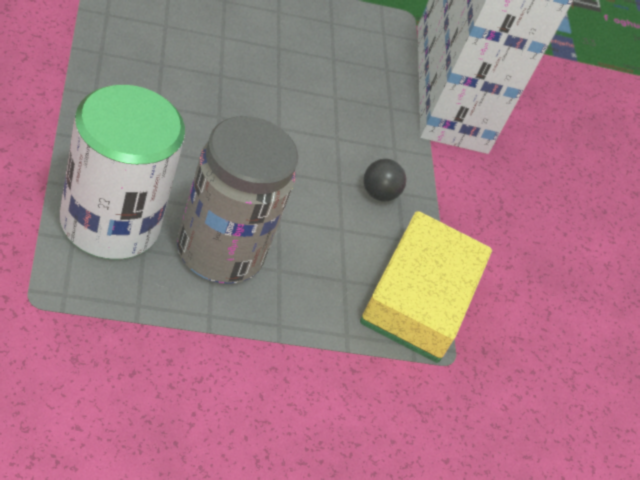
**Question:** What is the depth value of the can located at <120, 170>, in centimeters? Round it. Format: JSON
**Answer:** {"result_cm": 75}

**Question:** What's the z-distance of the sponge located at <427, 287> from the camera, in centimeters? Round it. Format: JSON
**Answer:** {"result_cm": 85}

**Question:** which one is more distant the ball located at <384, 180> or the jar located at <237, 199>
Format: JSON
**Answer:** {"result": "ball"}

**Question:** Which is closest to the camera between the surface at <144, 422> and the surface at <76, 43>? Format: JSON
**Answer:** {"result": "surface at <144, 422>"}

